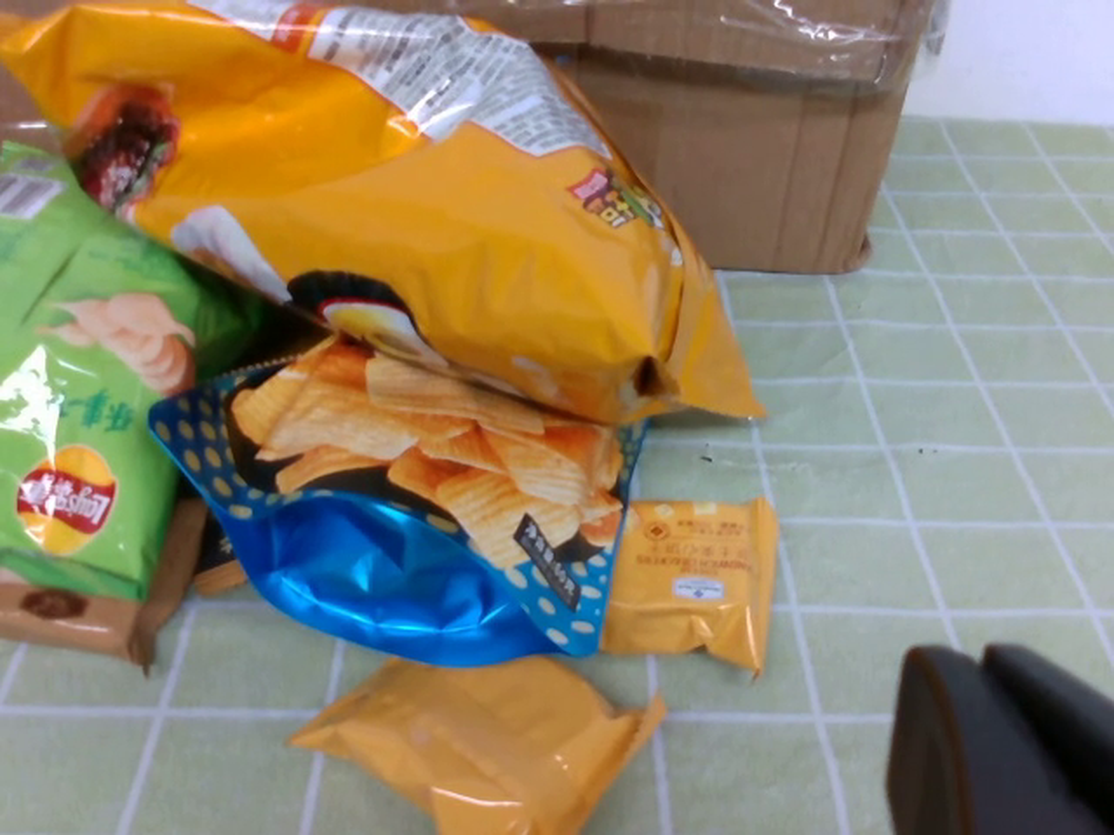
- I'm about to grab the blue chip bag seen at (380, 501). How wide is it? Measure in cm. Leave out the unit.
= 8.1
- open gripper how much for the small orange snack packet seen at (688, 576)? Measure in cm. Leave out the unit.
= 4.9
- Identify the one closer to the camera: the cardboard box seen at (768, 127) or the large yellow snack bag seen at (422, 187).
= large yellow snack bag
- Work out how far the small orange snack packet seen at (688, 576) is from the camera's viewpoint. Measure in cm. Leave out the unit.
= 31.3
